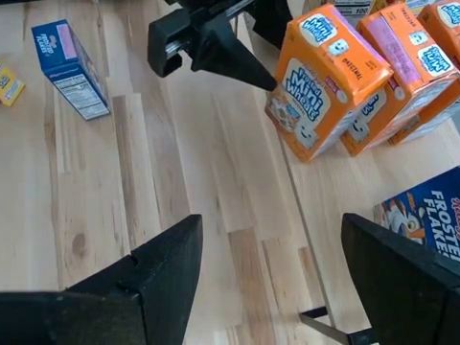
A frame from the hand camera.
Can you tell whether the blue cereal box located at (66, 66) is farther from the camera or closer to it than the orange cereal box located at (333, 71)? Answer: farther
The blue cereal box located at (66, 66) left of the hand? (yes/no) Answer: yes
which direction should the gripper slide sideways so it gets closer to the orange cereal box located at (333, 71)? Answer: right
